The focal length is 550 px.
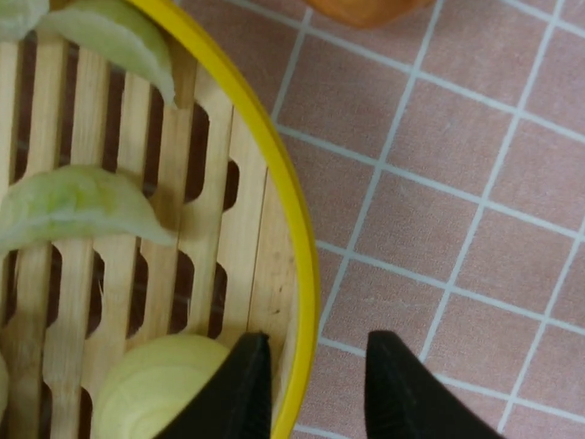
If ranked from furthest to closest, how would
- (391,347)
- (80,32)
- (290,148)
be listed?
(290,148)
(80,32)
(391,347)

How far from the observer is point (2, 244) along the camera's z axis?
0.180 meters

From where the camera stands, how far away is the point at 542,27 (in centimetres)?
22.7

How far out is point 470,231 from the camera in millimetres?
236

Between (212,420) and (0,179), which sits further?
(0,179)

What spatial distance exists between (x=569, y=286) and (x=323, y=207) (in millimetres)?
118

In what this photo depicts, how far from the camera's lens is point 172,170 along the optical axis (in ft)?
0.636

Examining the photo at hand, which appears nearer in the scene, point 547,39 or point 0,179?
point 0,179

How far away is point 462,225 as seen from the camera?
0.236 m

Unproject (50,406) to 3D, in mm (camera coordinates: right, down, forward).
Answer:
(-89, 69, 204)

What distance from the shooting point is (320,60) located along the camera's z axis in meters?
0.219

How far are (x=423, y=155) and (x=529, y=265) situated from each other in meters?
0.070

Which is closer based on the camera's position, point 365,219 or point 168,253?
point 168,253

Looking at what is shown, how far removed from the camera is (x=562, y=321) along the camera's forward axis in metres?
0.248

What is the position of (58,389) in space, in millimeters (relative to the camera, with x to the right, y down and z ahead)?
(-84, 61, 200)

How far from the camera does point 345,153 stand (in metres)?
0.226

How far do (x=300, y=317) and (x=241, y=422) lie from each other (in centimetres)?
8.8

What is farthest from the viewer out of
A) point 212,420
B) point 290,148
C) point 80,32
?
point 290,148

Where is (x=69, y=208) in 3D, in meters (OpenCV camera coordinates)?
(-0.068, -0.003, 0.170)

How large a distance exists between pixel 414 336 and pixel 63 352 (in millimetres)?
141

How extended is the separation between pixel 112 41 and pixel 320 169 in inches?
3.64

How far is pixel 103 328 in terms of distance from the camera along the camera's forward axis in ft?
0.654

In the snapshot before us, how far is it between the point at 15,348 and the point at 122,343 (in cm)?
3.6
